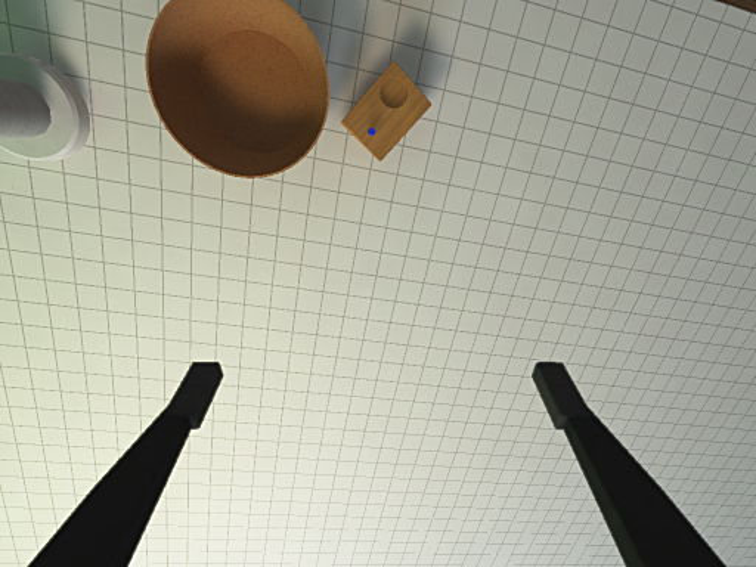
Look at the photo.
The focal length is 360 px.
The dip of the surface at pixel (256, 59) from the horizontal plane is 0°.
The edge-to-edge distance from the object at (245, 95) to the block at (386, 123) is 0.015 m.
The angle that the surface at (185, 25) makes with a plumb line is 15°.
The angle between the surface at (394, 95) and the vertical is 89°.
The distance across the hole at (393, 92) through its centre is 0.026 m.
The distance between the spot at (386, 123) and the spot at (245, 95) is 0.143 m.
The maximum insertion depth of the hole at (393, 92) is 0.005 m.
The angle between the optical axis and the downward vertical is 23°.
